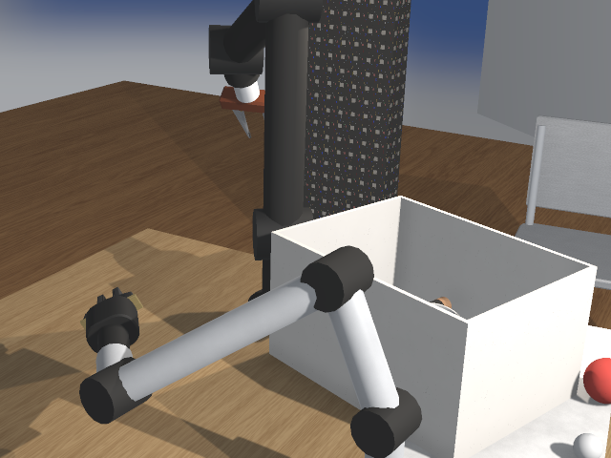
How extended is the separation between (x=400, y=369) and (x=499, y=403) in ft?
0.48

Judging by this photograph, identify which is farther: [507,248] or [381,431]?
[507,248]

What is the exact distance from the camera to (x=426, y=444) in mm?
1251

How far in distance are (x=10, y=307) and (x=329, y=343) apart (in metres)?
0.63

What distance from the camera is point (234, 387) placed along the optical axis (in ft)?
4.58

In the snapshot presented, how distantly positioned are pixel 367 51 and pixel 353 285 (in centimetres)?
273.9

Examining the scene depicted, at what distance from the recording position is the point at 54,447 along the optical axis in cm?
123.7

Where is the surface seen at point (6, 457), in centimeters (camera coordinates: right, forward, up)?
(-40.7, 121.2, -31.1)

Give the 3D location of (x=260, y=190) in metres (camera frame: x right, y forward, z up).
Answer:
(-0.246, 4.848, 0.210)

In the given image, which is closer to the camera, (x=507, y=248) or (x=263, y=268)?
(x=507, y=248)

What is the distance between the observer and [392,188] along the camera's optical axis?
389.4 centimetres

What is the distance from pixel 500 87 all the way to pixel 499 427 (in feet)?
17.57

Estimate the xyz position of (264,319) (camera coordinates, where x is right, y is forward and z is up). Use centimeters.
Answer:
(-4.8, 105.7, -10.7)

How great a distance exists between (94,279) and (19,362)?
13.11 inches

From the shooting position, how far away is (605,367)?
135.6 centimetres

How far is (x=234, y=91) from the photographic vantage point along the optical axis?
71.53 inches

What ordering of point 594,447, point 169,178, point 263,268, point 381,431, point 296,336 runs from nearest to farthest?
1. point 381,431
2. point 594,447
3. point 296,336
4. point 263,268
5. point 169,178

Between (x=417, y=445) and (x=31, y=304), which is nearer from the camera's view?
(x=417, y=445)

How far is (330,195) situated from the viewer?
394.5cm

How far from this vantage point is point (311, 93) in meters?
3.83

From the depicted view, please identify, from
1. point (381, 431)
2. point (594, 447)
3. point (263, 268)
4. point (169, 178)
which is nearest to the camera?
point (381, 431)

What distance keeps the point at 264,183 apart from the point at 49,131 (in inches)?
182.61

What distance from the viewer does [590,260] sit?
287.3 centimetres
